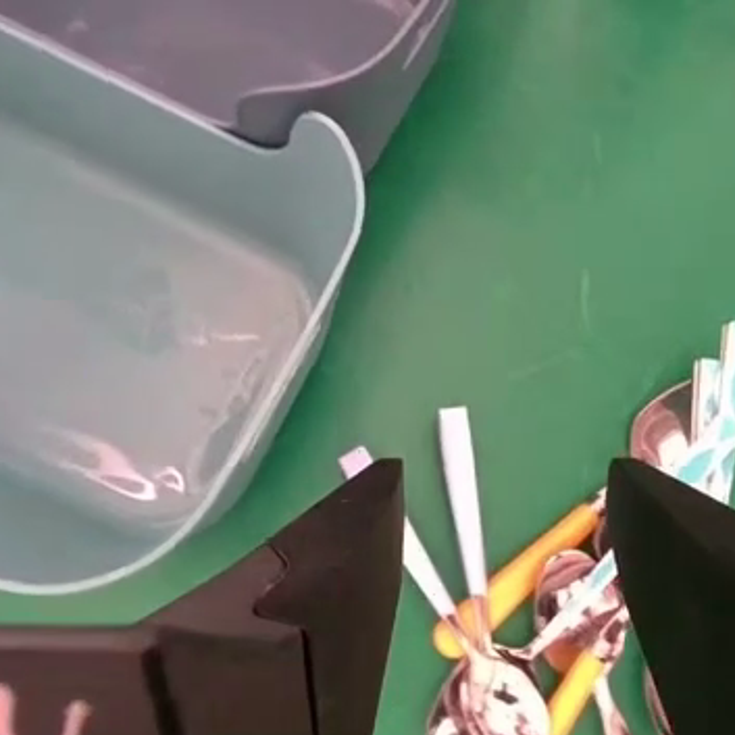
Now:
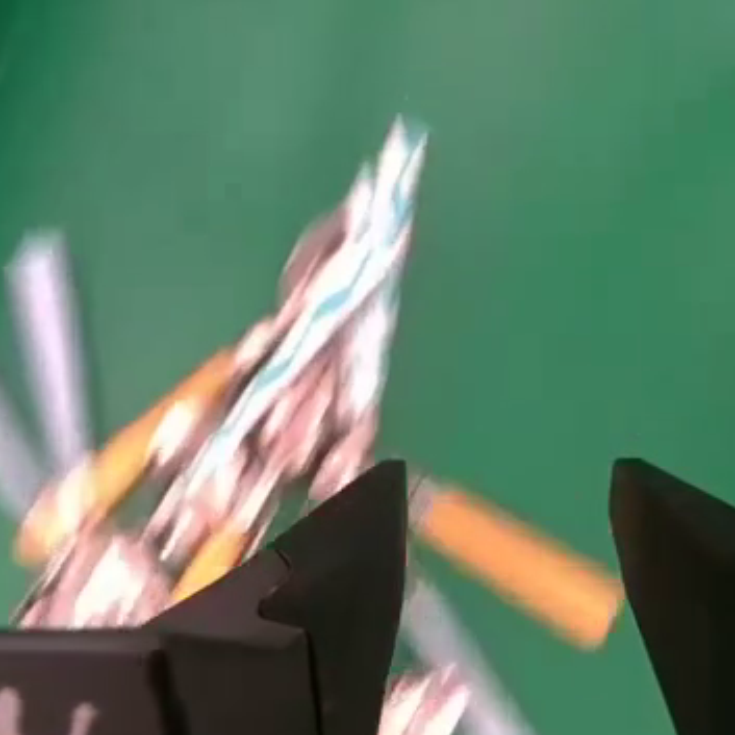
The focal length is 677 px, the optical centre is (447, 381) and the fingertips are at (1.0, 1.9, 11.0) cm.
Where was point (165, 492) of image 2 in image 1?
[545, 618]
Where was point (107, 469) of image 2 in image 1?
[499, 595]
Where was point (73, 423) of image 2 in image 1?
[477, 558]
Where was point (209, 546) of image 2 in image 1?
[580, 666]
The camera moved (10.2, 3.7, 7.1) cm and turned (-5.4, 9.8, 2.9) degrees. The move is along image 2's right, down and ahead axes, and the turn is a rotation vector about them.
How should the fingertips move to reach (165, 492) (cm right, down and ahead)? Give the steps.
In image 1: (545, 618)
Lens distortion: small
Without the rotation = (545, 618) rotated by (5.4, -9.8, -2.9) degrees = (437, 544)
Shift in x = 437 - 165 = 272 px
Pixels from centre = 437 - 447 = -10 px
Depth = (focal length * move right - pixels from centre * move ahead) / shift = (677 * 10.2 - (-10) * 7.1) / 272 = (6905.4 - (-71)) / 272 = 6976.4 / 272 = 25.6 cm
Right of the camera = (x - centre x) * depth / focal length = (165 - 447) * 25.6 / 677 = -10.7 cm
Down from the camera = (y - centre y) * depth / focal length = (492 - 381) * 25.6 / 677 = 4.2 cm
From the fingertips = (right, down, depth) - fingertips = (-10.7, 4.2, 25.6) - (1.0, 1.9, 11.0) = (-11.7, 2.3, 14.6) cm
Between the fingers? no
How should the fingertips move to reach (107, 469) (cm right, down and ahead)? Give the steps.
In image 1: (499, 595)
Lens distortion: small
Without the rotation = (499, 595) rotated by (5.4, -9.8, -2.9) degrees = (392, 527)
Shift in x = 392 - 107 = 285 px
Pixels from centre = 392 - 447 = -55 px
Depth = (focal length * move right - pixels from centre * move ahead) / shift = (677 * 10.2 - (-55) * 7.1) / 285 = (6905.4 - (-390.5)) / 285 = 7295.9 / 285 = 25.6 cm
Right of the camera: about -13.0 cm
Down from the camera: about 3.4 cm
From the fingertips = (right, down, depth) - fingertips = (-13.0, 3.4, 25.6) - (1.0, 1.9, 11.0) = (-14.0, 1.5, 14.6) cm
Between the fingers? no
